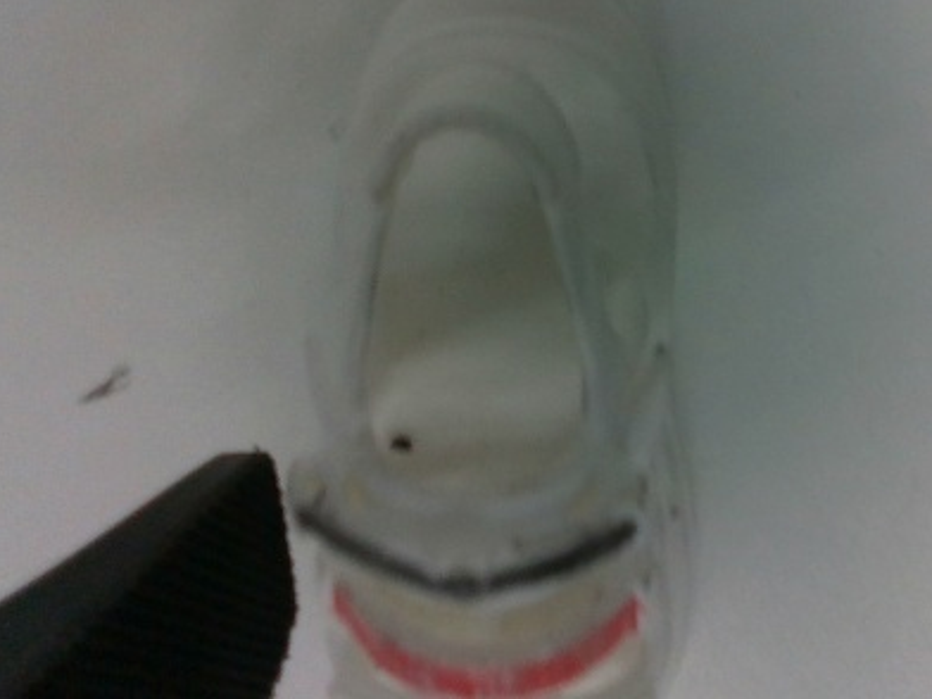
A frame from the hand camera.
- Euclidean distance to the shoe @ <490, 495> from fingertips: 2.8 cm
